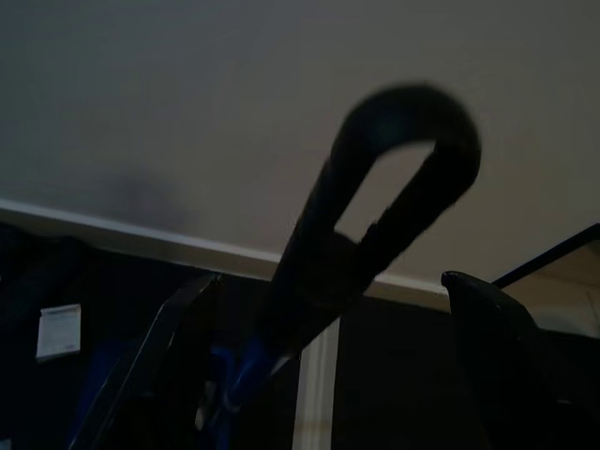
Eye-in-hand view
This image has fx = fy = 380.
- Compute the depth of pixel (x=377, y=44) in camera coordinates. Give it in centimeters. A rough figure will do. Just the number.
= 35
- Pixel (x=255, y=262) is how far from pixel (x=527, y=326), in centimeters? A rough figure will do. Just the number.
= 66
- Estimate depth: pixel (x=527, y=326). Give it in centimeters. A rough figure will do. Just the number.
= 8
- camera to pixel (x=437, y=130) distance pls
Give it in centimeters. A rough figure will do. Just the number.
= 5
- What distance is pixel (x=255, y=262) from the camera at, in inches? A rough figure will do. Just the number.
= 28
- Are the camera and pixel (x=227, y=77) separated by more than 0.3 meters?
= yes
